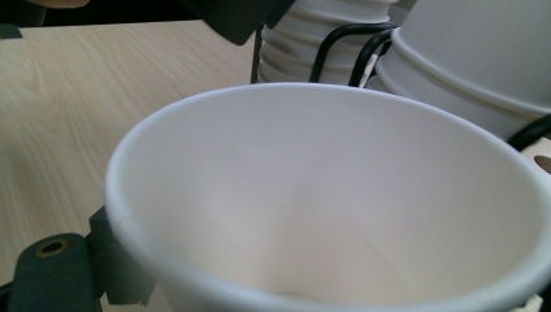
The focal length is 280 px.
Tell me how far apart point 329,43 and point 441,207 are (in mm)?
122

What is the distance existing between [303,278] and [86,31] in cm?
45.2

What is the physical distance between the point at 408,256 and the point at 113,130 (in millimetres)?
254

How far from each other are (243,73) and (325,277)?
31.9 centimetres

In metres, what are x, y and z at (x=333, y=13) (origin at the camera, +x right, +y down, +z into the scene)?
(0.035, -0.084, 0.167)

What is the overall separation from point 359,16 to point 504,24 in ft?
0.266

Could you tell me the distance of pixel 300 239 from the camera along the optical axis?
0.347 feet

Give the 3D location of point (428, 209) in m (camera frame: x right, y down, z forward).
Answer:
(0.045, 0.016, 0.082)

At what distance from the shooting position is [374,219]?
0.095 metres

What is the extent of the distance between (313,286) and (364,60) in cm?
11.8

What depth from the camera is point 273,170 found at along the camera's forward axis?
0.100m

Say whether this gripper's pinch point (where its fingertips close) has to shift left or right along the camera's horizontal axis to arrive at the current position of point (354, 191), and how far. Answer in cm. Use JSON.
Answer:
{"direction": "right", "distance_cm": 1.8}

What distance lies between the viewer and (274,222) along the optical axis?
10.4 cm

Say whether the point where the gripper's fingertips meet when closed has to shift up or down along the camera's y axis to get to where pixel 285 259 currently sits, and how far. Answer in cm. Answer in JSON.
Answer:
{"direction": "down", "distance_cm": 3.3}

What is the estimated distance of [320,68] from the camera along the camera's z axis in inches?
7.09

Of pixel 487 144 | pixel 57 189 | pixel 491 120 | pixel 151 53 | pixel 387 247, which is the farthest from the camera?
pixel 151 53

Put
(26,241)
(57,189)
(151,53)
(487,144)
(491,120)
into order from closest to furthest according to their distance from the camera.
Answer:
(487,144) → (491,120) → (26,241) → (57,189) → (151,53)

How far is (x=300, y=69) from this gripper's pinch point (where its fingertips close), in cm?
10.4

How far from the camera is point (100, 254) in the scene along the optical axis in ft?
0.209

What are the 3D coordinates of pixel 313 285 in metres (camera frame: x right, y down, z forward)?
(0.015, 0.051, 0.111)

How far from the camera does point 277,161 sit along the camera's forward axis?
0.100m

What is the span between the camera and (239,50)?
0.437m

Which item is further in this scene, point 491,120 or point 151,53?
point 151,53

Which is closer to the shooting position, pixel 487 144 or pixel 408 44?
pixel 487 144

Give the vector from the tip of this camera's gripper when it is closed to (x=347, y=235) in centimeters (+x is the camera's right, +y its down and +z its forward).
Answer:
(1.7, 2.2, -1.2)

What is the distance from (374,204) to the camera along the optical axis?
0.094 metres
